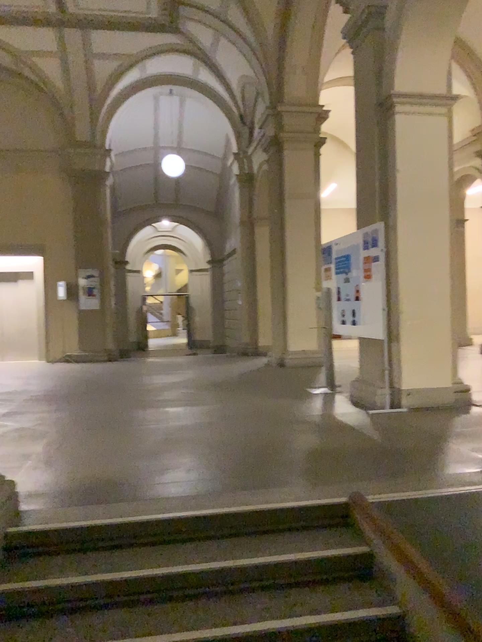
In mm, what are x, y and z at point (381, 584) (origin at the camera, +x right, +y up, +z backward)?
(669, -1279, -2521)

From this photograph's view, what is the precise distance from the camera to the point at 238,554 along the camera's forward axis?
264 centimetres

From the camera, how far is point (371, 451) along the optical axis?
3.91 metres

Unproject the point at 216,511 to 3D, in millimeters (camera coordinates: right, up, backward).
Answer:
(-128, -1055, -2844)

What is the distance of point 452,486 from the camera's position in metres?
3.12

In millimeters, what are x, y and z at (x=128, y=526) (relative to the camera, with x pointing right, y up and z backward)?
(-582, -1107, -2773)

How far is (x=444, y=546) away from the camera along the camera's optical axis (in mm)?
2471

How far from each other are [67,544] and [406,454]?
2353 mm

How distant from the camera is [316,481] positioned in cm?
329

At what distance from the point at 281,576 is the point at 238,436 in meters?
1.88

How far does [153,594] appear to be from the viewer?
2.46 metres

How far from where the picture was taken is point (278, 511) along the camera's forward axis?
291cm

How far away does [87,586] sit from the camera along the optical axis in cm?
244

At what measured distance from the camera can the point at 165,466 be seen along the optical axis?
3.65 metres
